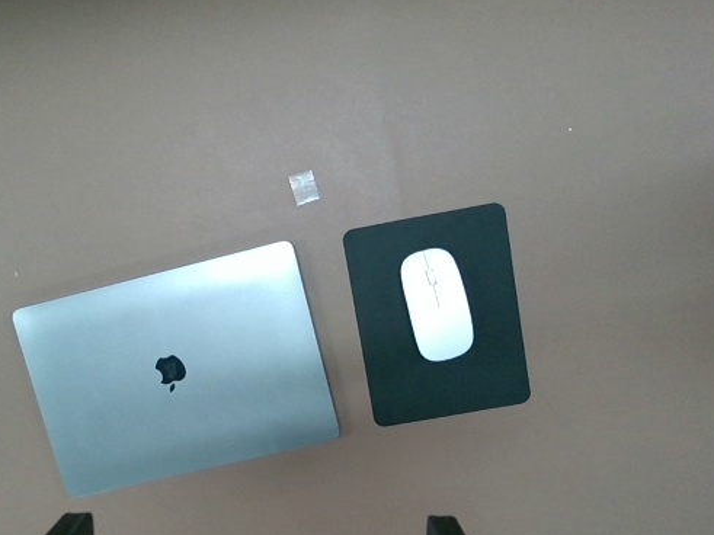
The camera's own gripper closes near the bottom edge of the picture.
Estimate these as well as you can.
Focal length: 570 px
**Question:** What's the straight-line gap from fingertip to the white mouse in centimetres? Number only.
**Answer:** 42.8

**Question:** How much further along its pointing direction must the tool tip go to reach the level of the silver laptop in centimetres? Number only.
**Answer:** 41.4

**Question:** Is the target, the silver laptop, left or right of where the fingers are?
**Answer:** left

